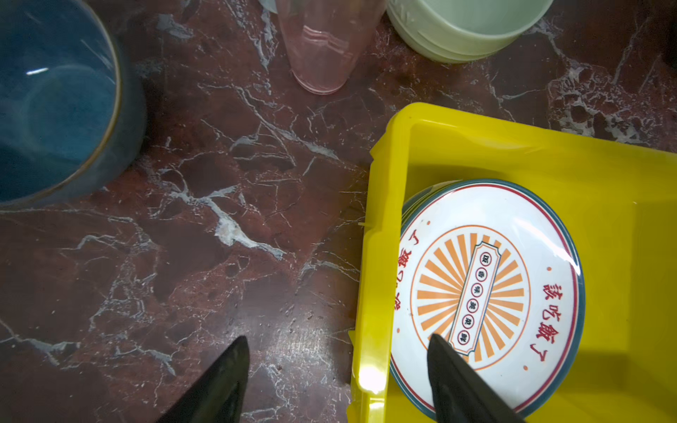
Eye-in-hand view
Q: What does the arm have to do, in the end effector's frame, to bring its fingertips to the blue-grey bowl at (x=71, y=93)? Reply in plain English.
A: The hand-frame displacement from the fingertips to the blue-grey bowl at (x=71, y=93) is 22.3cm to the left, 8.1cm up and 16.3cm forward.
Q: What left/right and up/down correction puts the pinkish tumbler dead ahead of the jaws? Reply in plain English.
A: 0.4cm to the left and 11.5cm up, roughly.
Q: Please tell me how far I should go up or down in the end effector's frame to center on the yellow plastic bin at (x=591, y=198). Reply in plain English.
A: The TCP, moving up or down in the gripper's own frame to center on the yellow plastic bin at (x=591, y=198), needs to go 2.6cm down.
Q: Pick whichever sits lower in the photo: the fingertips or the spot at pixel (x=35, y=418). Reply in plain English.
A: In the photo, the spot at pixel (x=35, y=418) appears lower than the fingertips.
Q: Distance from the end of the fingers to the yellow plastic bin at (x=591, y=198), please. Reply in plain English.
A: Estimated at 35.9cm.
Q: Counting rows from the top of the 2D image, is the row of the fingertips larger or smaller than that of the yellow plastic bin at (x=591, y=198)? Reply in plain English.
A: The row number is larger for the fingertips.
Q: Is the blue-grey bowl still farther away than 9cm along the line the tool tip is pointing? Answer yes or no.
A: yes
